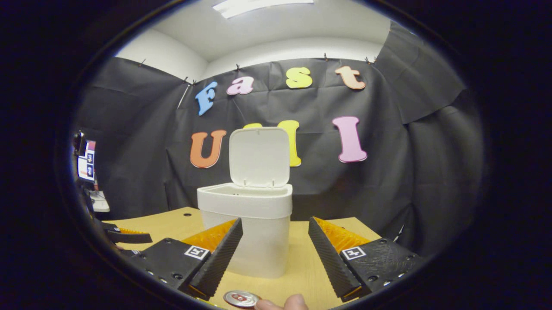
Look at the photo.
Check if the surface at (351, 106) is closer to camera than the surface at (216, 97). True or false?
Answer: True
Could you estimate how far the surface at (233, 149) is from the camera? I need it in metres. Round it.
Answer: 0.44
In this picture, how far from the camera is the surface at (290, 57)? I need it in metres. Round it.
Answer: 0.93
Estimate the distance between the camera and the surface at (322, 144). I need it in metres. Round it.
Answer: 0.75
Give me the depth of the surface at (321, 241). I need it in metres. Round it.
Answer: 0.10
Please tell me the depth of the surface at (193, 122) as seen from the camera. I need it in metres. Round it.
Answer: 0.99
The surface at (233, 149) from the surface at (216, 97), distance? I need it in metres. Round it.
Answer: 0.87
